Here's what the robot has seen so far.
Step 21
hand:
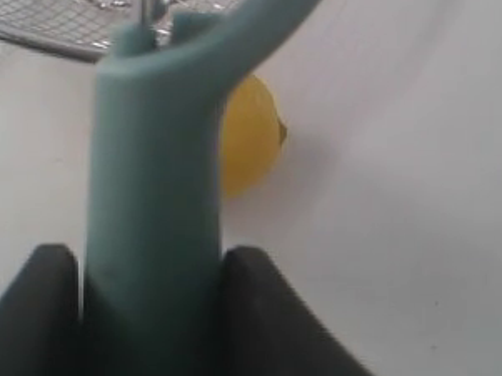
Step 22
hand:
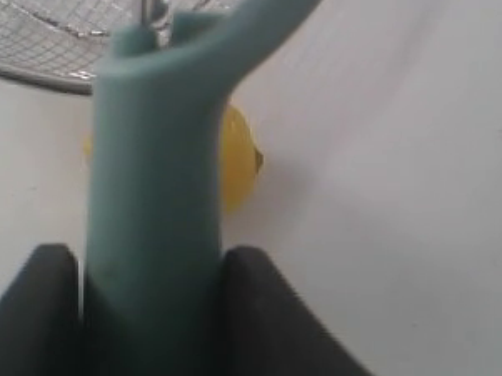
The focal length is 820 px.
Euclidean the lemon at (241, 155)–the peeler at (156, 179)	8.0 inches.
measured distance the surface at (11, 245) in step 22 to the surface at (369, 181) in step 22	5.9 inches.
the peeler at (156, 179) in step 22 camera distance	4.1 inches.
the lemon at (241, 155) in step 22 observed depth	12.1 inches.
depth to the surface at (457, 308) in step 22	13.4 inches.
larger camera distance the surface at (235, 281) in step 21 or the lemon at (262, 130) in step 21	The lemon at (262, 130) in step 21.
